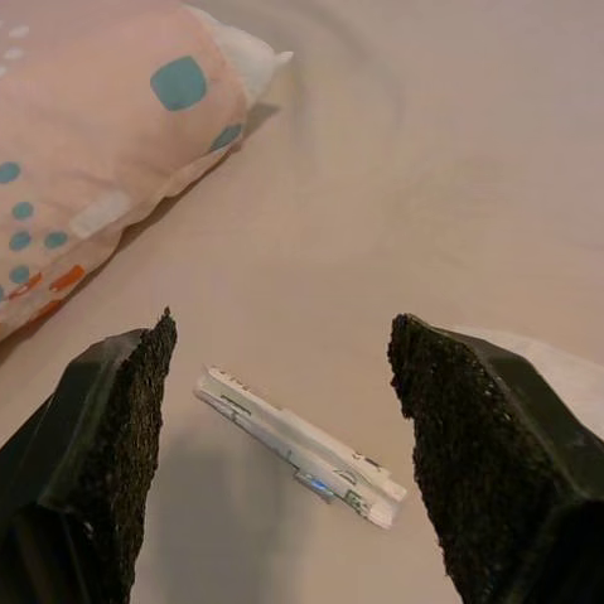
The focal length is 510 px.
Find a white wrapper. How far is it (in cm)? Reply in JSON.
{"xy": [302, 448], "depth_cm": 31.0}
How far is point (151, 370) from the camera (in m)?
0.096
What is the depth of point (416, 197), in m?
0.390
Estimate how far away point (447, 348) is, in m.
0.086
